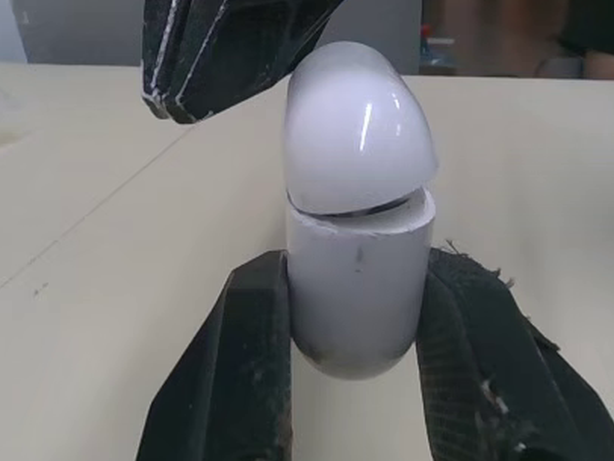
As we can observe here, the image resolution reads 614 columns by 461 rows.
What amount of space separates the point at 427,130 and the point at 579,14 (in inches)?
35.81

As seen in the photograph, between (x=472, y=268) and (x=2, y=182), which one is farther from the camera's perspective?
(x=2, y=182)

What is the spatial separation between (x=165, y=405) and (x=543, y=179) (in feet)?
1.161

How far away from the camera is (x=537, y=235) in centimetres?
32.0

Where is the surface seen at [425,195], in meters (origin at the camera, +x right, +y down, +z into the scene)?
(0.016, -0.005, 0.081)

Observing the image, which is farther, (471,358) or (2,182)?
(2,182)

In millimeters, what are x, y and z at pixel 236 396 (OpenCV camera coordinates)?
(-8, 18, 65)

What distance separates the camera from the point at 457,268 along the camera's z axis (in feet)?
0.270

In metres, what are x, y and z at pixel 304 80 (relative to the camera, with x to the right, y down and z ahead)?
(0.000, -0.021, 0.083)

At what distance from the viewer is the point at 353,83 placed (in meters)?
0.079

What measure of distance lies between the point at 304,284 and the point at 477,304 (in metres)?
0.023

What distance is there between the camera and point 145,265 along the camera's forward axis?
32.0cm

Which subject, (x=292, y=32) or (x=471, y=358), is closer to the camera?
(x=471, y=358)

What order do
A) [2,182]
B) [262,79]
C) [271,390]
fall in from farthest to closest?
1. [2,182]
2. [262,79]
3. [271,390]

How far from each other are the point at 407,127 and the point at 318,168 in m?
0.013

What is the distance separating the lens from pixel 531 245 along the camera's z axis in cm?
31.2

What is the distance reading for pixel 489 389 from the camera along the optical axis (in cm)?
6.4

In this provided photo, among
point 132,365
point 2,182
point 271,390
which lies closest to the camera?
point 271,390

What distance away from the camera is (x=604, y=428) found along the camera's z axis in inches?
2.46

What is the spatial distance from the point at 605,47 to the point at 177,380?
92.4 centimetres

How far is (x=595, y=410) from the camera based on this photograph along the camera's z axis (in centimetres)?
6.4

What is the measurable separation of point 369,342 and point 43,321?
0.798ft

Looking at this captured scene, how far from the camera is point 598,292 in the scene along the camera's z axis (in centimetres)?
27.5
